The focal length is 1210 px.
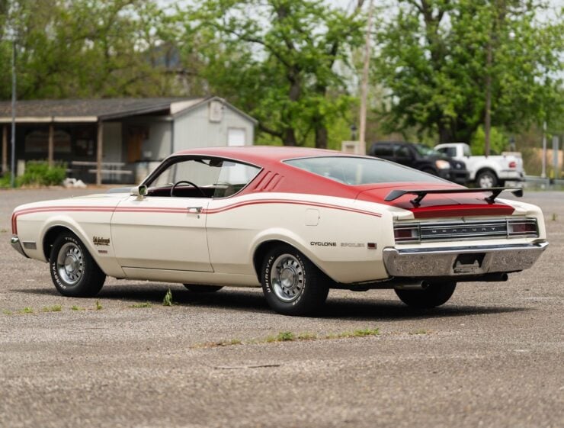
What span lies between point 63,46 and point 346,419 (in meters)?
62.2

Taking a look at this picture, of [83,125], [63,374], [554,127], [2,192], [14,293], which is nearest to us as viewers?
[63,374]

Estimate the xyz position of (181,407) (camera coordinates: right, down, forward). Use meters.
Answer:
(-0.47, 0.90, 5.68)

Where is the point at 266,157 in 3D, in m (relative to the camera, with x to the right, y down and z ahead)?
(-0.13, -0.48, 10.24)

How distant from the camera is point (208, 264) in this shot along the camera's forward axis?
1031 cm

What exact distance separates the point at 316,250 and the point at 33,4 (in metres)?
57.8

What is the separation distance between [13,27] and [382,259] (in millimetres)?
56280

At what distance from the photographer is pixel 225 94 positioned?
63375 millimetres

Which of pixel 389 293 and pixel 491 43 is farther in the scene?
pixel 491 43

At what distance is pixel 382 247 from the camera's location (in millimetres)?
9047

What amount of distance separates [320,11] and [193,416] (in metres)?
53.8

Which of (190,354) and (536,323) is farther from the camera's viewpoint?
(536,323)

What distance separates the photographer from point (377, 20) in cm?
5956

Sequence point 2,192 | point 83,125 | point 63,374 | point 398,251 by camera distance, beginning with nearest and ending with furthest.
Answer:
point 63,374, point 398,251, point 2,192, point 83,125

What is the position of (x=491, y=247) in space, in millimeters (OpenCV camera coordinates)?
(1661, 266, 9641)

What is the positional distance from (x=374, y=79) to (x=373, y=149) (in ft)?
45.2

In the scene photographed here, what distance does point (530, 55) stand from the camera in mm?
57125

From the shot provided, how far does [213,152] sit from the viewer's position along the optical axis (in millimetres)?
10734

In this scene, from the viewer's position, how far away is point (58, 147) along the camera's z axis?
166 feet

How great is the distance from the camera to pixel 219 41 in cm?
5925

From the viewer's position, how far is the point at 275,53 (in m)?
58.6

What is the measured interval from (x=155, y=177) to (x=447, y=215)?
9.88 ft

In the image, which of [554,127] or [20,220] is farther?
[554,127]
